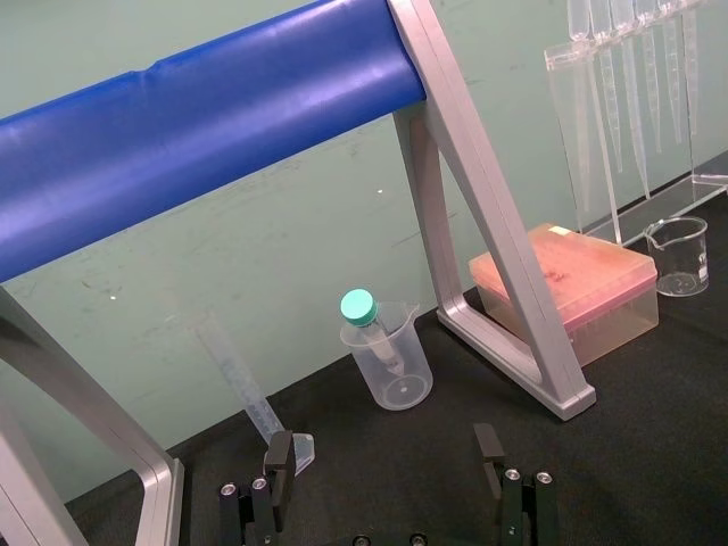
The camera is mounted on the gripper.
Depth reading at the surface at (693, 518)? Answer in mm. Tell me briefly.
=> Estimated at 206 millimetres.
Q: distance between the surface at (655, 503) and the surface at (132, 513)? Answer in mm. Tell me briefly.
=> About 372 millimetres, straight-line.
Please report the distance between the lens and the surface at (267, 137). Answer in mm. Tell me briefly.
=> It's roughly 226 millimetres from the lens.
At what distance from the camera does the surface at (655, 503) appear? Answer in mm. Tell me briefly.
=> About 218 millimetres.
